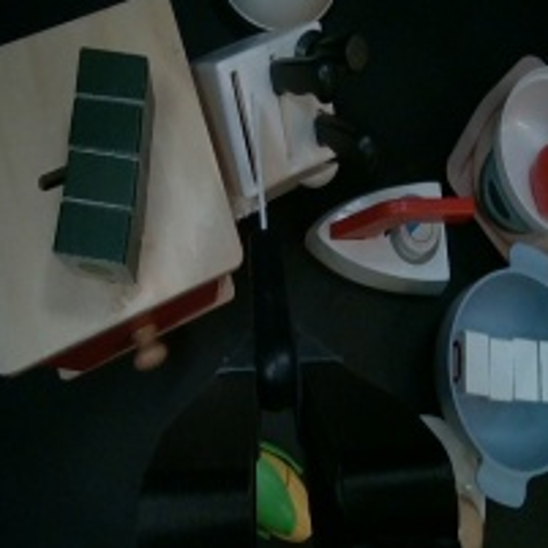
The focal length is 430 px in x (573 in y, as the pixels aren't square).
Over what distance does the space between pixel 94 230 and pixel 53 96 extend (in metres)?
0.087

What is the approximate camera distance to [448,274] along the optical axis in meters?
0.363

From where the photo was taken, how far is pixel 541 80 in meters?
0.381

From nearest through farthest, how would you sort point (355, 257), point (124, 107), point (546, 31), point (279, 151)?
1. point (124, 107)
2. point (279, 151)
3. point (355, 257)
4. point (546, 31)

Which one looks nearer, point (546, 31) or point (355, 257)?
point (355, 257)

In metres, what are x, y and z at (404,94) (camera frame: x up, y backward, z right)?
(0.126, -0.406, 0.122)

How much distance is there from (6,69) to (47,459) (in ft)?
0.679

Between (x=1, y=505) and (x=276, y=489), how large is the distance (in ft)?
0.669

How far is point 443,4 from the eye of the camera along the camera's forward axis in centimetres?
42.7

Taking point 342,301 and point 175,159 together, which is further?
point 342,301

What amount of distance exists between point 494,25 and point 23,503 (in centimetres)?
52.6

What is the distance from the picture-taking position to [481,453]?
0.313 m

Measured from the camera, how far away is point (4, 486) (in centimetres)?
30.5

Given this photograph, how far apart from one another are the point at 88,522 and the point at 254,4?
13.53 inches

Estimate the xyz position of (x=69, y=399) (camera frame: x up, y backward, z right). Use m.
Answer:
(-0.073, -0.321, -0.157)

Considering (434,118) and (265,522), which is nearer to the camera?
(265,522)

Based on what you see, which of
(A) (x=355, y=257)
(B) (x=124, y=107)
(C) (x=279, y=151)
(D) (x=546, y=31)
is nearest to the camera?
(B) (x=124, y=107)

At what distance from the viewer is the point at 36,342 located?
8.86 inches

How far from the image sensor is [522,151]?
40.9 centimetres

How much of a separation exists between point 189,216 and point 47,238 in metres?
0.079

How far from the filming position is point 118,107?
0.215 meters

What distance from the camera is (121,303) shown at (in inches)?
9.26

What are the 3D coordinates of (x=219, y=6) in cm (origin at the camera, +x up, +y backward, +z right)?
(18.3, -39.1, -5.0)
